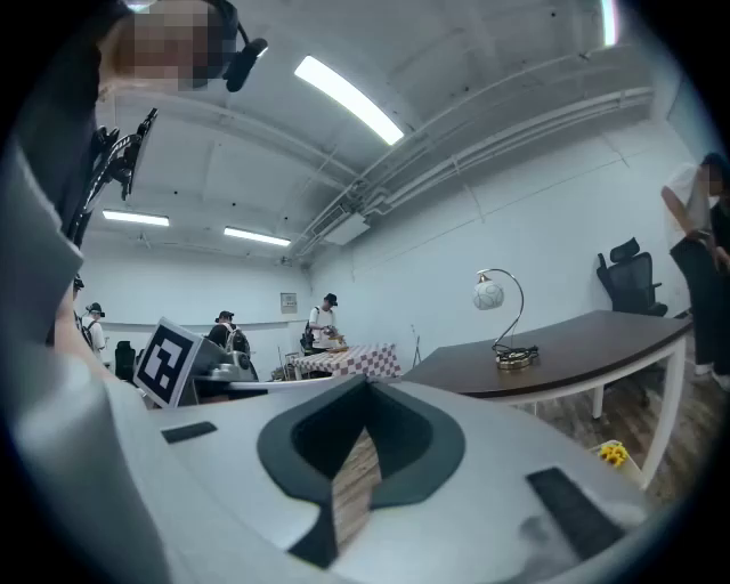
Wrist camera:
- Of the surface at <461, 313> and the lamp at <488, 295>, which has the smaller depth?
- The lamp at <488, 295>
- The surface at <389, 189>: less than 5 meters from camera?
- Yep
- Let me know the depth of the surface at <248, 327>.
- 318.9 centimeters
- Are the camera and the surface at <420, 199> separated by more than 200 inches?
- Nope
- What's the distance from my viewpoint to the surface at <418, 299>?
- 255.3 centimeters
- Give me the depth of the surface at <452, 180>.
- 219.3 centimeters
